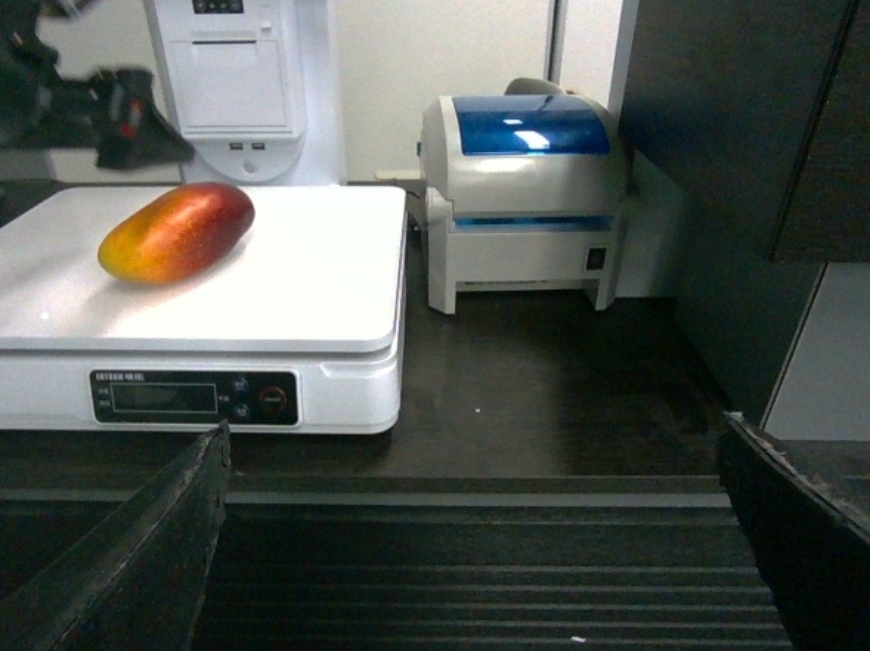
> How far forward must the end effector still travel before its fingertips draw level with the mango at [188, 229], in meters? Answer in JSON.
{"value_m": 0.298}
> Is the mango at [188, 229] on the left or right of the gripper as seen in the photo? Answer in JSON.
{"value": "left"}
